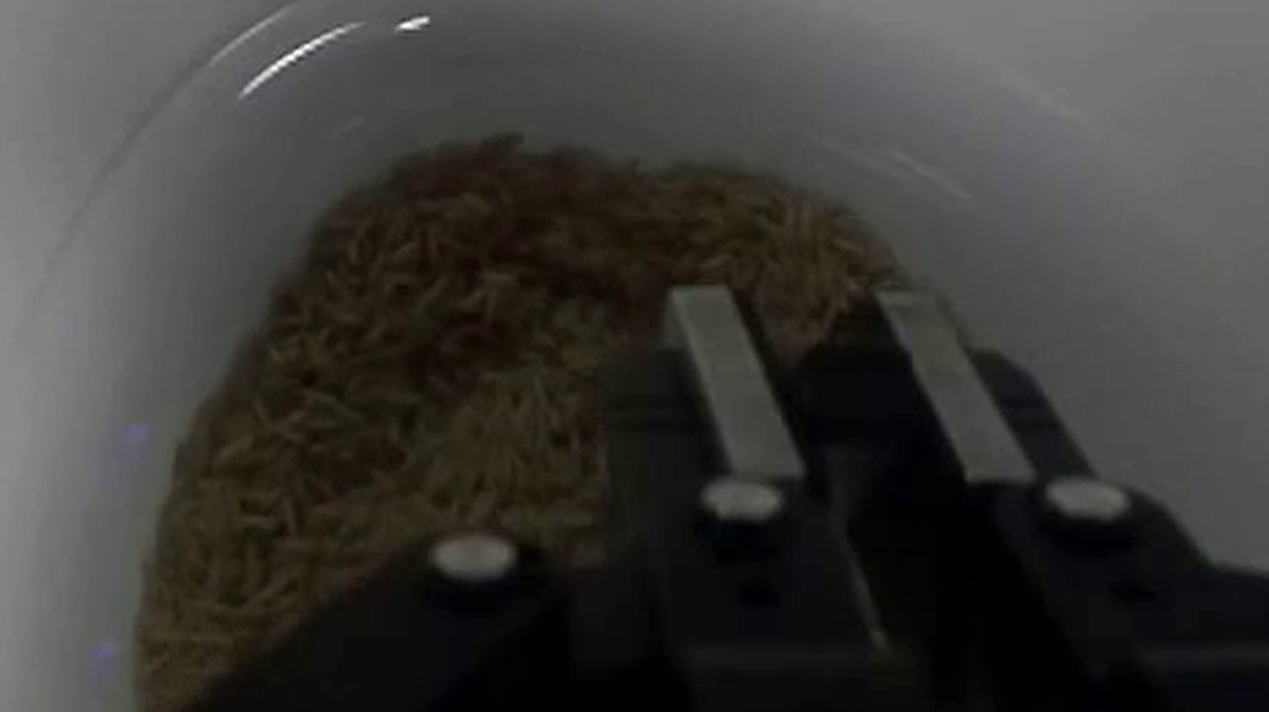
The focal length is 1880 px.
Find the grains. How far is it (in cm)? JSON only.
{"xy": [396, 436], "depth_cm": 32.6}
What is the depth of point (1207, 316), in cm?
33.6
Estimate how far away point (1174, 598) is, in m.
0.117
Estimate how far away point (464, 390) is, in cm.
32.8
